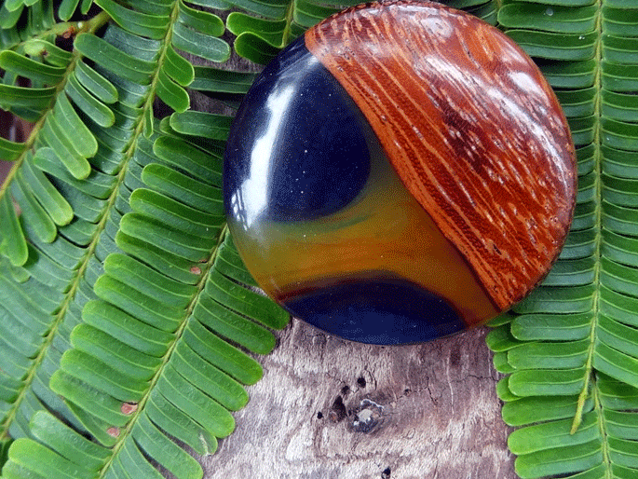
How far off is the round pendant @ (x=400, y=173) from whoever took this picture? In mm, please. Reply in plain English.

Estimated at 106 mm.

How far does the camera sit from the spot at (x=264, y=458)? In mm, please. Reply in plain English.

Maybe 122 mm.

Work out how far the spot at (x=90, y=92) is from the camera's viewpoint. In mm, please. Reply in plain English.

122 mm, roughly.

If I'm looking through this camera, how far away is the spot at (x=340, y=450)? In mm, please. Reply in plain English.

121 mm.

The round pendant @ (x=400, y=173) from the spot at (x=340, y=450), distance? In mm, please. Reply in plain English.

Estimated: 38 mm.

What distance is the spot at (x=634, y=67) from the camera at? In mm, please. Reply in plain English.

Depth: 113 mm.

Could you work out the distance between the spot at (x=90, y=92) and the spot at (x=634, y=67)? In mm, please. Reply in plain English.

Best guess: 66 mm.

